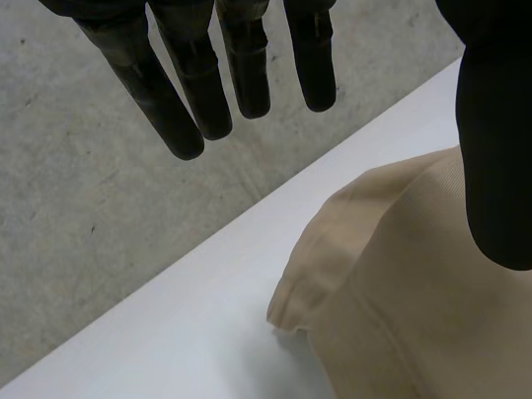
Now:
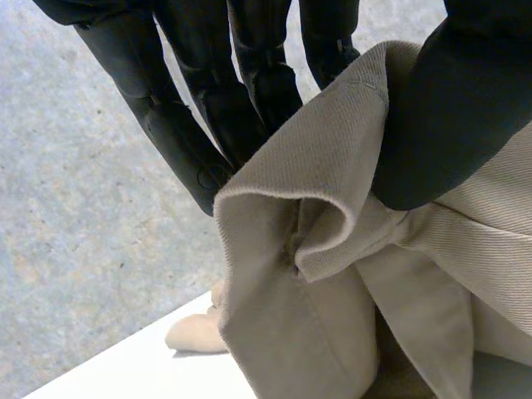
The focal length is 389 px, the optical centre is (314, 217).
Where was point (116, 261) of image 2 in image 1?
[86, 225]
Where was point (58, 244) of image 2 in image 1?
[10, 214]
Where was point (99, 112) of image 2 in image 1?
[22, 41]
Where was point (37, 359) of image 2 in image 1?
[17, 341]
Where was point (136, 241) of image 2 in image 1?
[104, 199]
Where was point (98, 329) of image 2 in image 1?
[79, 301]
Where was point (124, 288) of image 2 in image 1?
[101, 254]
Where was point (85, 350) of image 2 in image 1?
[69, 324]
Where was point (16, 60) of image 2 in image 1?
out of view
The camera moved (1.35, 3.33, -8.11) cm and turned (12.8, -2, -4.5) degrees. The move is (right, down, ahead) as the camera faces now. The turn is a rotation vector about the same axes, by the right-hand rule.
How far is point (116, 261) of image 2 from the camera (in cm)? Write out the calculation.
In image 1: (86, 225)
Lens distortion: small
Corrected for the turn = (86, 225) rotated by (-12.8, 2, 4.5) degrees = (95, 295)
Parallax in y = 295 - 261 = 34 px
Pixels from centre = 295 - 217 = 78 px
Depth = (focal length × move down - pixels from centre × move ahead) / parallax = (389 × 3.33 - 78 × (-8.11)) / 34 = (1295.37 - (-632.58)) / 34 = 1927.95 / 34 = 56.7 cm
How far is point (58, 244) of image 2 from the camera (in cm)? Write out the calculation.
In image 1: (10, 214)
Lens distortion: small
Corrected for the turn = (10, 214) rotated by (-12.8, 2, 4.5) degrees = (24, 278)
Parallax in x = 24 - 58 = -34 px
Pixels from centre = 24 - 314 = -290 px
Depth = (focal length × move right - pixels from centre × move ahead) / parallax = (389 × 1.35 - (-290) × (-8.11)) / (-34) = (525.15 - 2351.9) / (-34) = -1826.75 / (-34) = 53.7 cm
